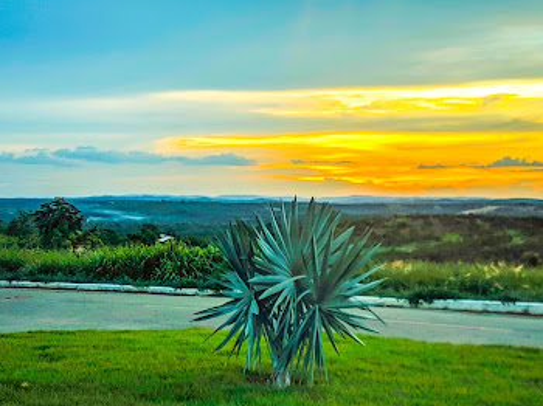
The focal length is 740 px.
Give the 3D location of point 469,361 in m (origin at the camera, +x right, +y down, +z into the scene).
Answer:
(2.62, 2.11, 9.77)

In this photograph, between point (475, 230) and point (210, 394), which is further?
point (475, 230)

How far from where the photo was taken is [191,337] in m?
12.1

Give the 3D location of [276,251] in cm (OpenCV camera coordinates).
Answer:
(6, 53, 796)

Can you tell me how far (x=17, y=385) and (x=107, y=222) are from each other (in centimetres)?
3260

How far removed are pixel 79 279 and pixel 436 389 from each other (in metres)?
15.8

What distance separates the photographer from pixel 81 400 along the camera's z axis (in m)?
7.49

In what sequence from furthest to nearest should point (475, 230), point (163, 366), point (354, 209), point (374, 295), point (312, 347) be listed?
point (354, 209), point (475, 230), point (374, 295), point (163, 366), point (312, 347)

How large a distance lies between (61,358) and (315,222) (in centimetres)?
415

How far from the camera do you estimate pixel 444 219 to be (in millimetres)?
56397

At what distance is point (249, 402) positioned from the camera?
24.8 ft

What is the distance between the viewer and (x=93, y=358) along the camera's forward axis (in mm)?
9830

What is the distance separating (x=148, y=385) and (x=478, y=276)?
13310 mm

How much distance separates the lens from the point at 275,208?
8562 millimetres

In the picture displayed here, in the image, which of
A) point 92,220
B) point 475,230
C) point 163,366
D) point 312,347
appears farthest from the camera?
point 475,230

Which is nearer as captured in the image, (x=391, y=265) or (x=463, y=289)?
(x=463, y=289)

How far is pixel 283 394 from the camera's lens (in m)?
7.87

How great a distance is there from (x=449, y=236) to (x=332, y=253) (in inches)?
1464

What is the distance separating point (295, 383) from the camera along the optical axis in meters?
8.63

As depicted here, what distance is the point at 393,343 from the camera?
11578mm

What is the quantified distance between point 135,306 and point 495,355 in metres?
9.01

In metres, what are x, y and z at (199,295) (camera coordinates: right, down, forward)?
(-1.83, 2.35, 18.93)

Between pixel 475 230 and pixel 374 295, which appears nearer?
pixel 374 295
